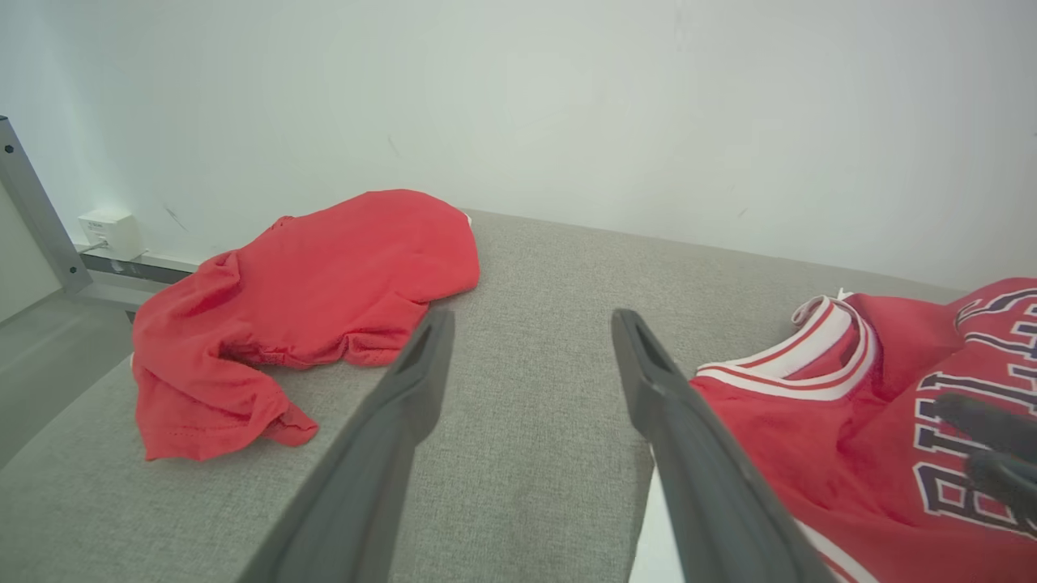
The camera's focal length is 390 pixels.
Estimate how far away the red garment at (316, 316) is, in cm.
27.2
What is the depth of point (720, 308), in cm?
33.4
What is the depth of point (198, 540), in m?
0.168
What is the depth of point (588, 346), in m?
0.277
